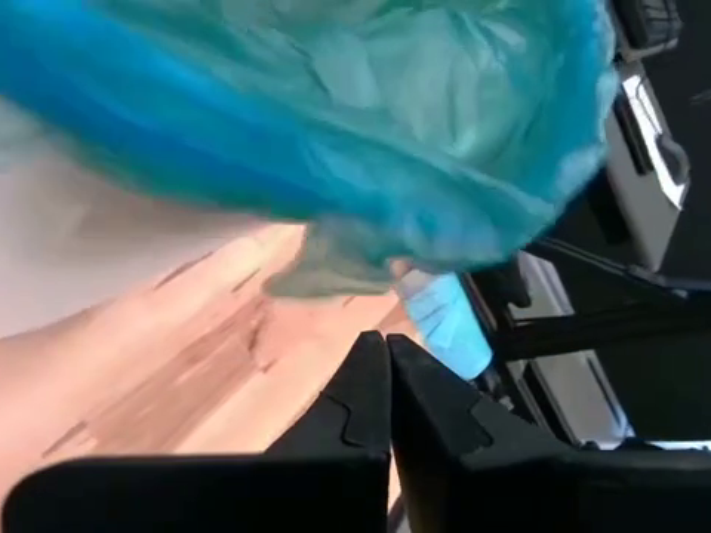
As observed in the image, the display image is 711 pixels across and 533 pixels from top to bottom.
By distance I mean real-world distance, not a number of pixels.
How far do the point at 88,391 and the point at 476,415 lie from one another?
31.1 cm

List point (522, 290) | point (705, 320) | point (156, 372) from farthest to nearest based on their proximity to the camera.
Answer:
point (522, 290)
point (705, 320)
point (156, 372)

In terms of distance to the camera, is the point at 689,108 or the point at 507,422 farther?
the point at 689,108

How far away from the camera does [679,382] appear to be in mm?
2488

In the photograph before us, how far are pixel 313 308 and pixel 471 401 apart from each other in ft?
1.28

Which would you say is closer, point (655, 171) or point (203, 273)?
point (203, 273)

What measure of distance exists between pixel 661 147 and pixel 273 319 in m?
1.00

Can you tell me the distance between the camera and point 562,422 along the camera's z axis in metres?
0.70

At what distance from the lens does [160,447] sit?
32.6 centimetres

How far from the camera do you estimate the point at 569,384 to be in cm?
254.3

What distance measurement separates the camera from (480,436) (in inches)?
2.42

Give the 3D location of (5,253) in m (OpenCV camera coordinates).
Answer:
(-0.219, -0.008, 0.292)

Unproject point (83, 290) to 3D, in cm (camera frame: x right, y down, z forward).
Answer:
(-18.4, 1.7, 31.8)

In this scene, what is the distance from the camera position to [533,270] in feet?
2.26

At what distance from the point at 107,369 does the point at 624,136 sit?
0.88 metres

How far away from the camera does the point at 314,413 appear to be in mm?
67

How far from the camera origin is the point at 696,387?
8.006 ft
